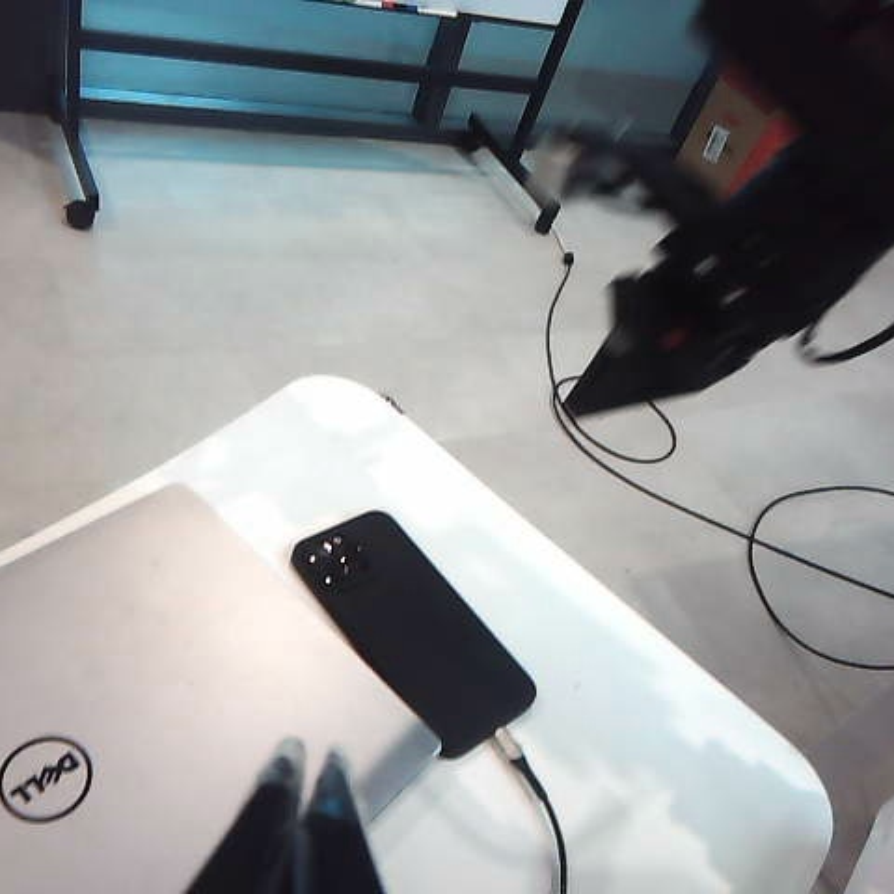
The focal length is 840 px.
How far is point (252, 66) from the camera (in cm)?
212.0
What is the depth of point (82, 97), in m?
2.189
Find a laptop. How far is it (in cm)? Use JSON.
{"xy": [64, 727], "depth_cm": 40.4}
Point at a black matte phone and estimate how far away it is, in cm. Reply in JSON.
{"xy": [399, 613], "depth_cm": 51.0}
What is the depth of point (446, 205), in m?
2.408
